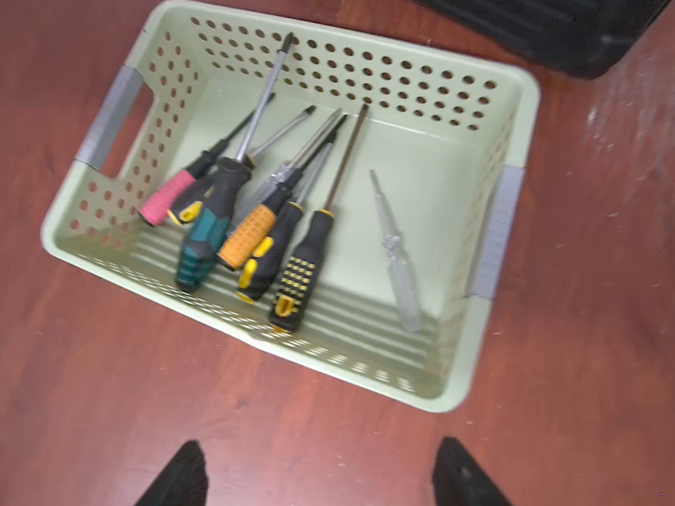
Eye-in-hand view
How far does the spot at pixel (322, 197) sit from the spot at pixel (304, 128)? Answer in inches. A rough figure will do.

Around 3 inches, point to point.

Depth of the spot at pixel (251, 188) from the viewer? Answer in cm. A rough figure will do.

Roughly 34 centimetres from the viewpoint.

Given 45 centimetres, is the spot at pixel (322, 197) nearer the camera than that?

yes

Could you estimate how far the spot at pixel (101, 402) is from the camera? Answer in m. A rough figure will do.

It's about 0.32 metres away.

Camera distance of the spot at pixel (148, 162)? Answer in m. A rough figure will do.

It's 0.33 metres away.

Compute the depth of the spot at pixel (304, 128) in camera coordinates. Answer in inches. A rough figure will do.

Roughly 14 inches from the viewpoint.

